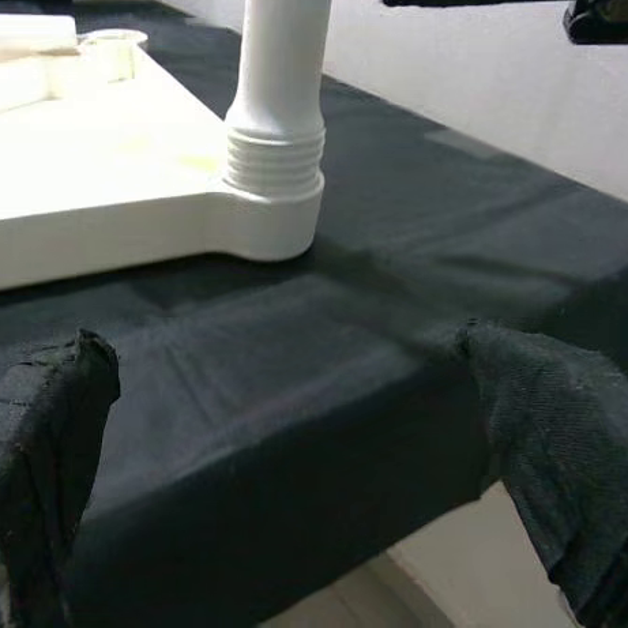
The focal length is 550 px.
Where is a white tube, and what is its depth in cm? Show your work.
Position in the image: (274, 123)
Edges: (239, 83), (319, 87)
Span in the image = √((319 - 239)² + (87 - 83)²) = 80 px
Actual span ≈ 4.0 cm
Depth = focal length × actual span / span in the image = 550 × 4.0 / 80 = 27.5 cm
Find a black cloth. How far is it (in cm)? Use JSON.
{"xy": [293, 427], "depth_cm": 21.1}
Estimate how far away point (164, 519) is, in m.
0.19
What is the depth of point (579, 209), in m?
0.38
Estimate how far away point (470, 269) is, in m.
0.31
